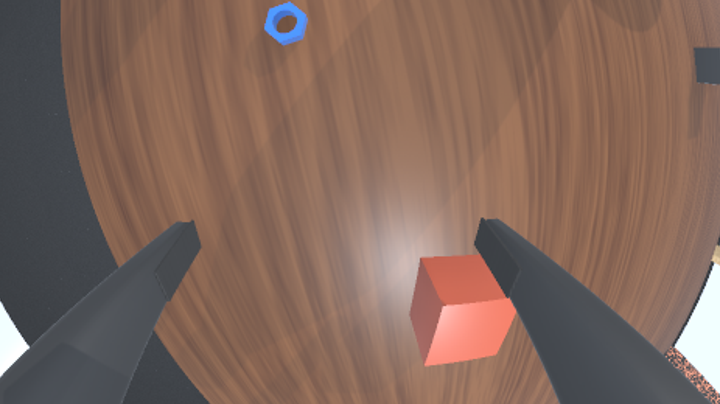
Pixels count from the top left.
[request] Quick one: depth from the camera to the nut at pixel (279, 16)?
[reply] approximately 111 mm
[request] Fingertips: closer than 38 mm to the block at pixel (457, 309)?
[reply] no
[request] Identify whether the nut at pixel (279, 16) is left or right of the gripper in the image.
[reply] left
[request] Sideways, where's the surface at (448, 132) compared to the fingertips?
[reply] right: 52 mm
